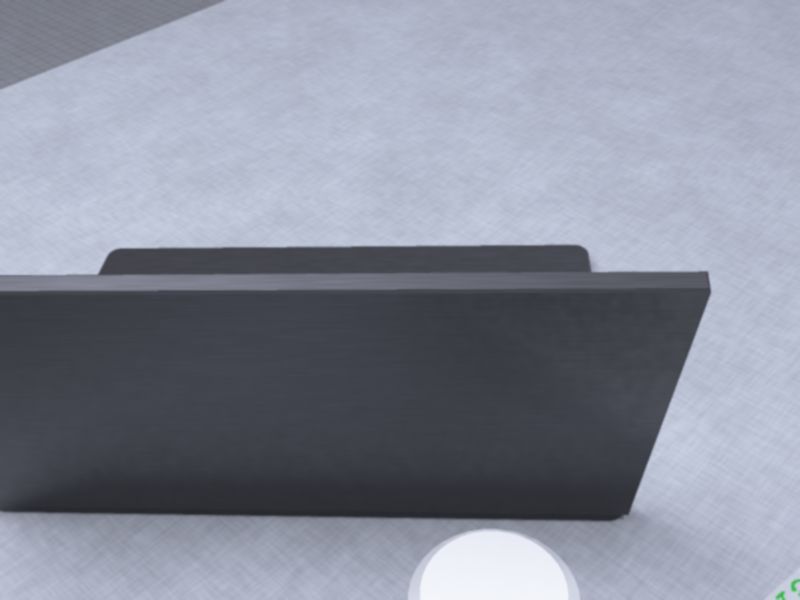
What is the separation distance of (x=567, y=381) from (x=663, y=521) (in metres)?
0.159

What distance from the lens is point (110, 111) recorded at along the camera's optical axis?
85.1cm

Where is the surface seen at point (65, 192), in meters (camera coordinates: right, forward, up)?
(-0.259, 0.748, 0.083)

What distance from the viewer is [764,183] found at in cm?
70.7

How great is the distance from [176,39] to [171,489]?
2.038 feet

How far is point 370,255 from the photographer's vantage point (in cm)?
64.2

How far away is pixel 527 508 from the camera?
1.538ft

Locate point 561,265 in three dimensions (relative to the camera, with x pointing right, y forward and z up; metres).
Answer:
(0.104, 0.623, 0.022)

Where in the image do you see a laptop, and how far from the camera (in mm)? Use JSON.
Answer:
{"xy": [340, 382], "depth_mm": 365}

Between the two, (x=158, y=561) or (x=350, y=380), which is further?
(x=158, y=561)

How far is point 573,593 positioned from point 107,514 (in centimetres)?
28.8

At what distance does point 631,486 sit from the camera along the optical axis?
44.0cm

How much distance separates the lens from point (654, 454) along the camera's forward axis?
51.0cm

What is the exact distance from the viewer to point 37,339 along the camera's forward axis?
346 millimetres

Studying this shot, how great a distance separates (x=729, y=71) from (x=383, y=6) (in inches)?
14.13

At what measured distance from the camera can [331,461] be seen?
429mm

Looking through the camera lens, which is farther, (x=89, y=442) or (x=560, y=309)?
(x=89, y=442)

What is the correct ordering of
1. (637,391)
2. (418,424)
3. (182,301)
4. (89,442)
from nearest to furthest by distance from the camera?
(182,301) → (637,391) → (418,424) → (89,442)
